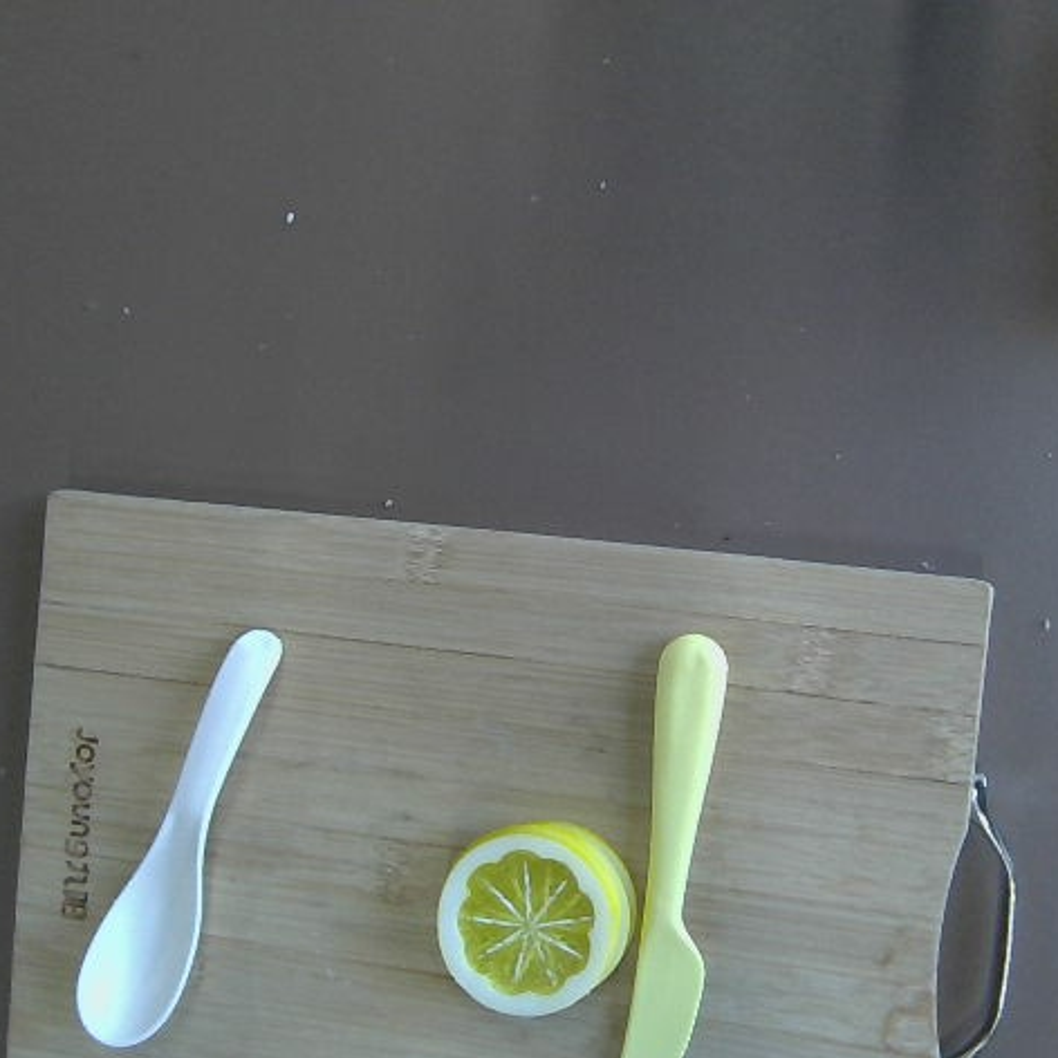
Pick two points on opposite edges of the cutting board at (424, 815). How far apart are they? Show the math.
Physical size ~ 32.1 cm
Opposite edges: (29, 781), (953, 861)
Apparent size = sqrt((953 - 29)**2 + (861 - 781)**2) = 927 px
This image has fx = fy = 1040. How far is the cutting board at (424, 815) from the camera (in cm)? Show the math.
Depth = focal length * physical size / apparent size = 1040 * 32.1 / 927 = 36.0 cm
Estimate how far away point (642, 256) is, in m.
0.357
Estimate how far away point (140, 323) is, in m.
0.386
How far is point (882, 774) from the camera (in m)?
0.332
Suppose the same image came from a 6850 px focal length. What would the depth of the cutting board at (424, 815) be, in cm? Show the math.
Depth = focal length * physical size / apparent size = 6850 * 32.1 / 927 = 237.2 cm
